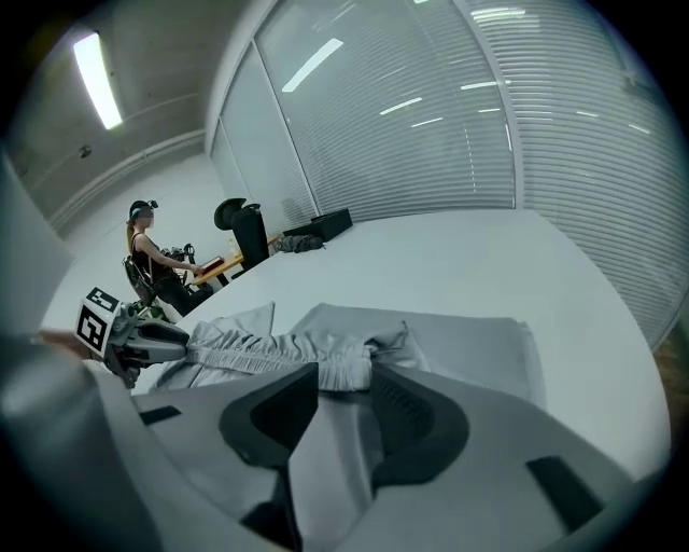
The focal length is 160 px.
Prompt: Quick one: depth of the spot at <306, 199>?
Response: That's 1067 millimeters.

Prompt: How far apart, point to point, are the spot at <340, 384> and the spot at <494, 244>?
Response: Somewhere around 352 millimeters.

Prompt: Point to the waistband, then give the depth in mm.
Response: <342, 371>, 129 millimeters

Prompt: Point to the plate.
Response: I can't answer that: there isn't a plate in the photo.

